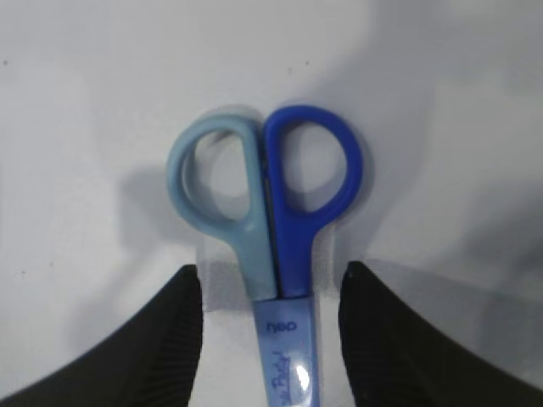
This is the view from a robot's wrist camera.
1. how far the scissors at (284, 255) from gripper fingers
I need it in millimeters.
It's 8 millimeters.
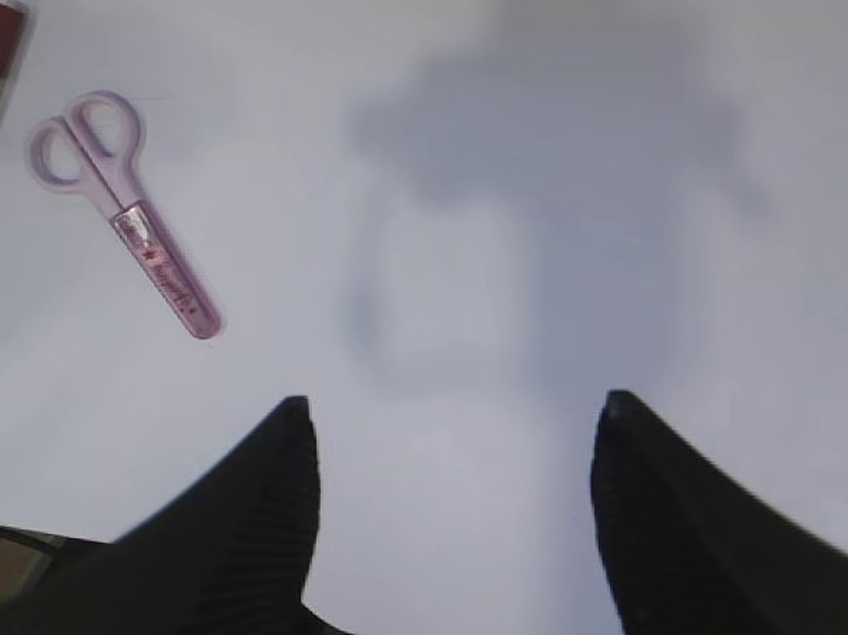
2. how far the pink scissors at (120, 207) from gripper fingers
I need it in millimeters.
It's 257 millimeters.
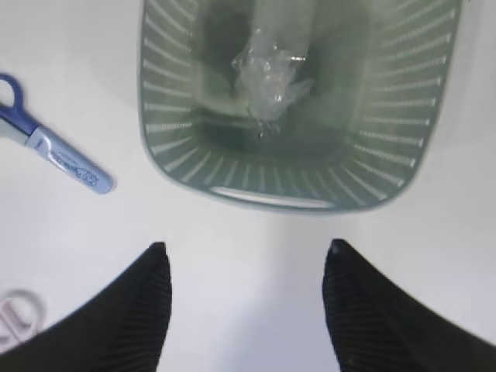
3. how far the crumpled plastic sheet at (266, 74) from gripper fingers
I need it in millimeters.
It's 186 millimeters.
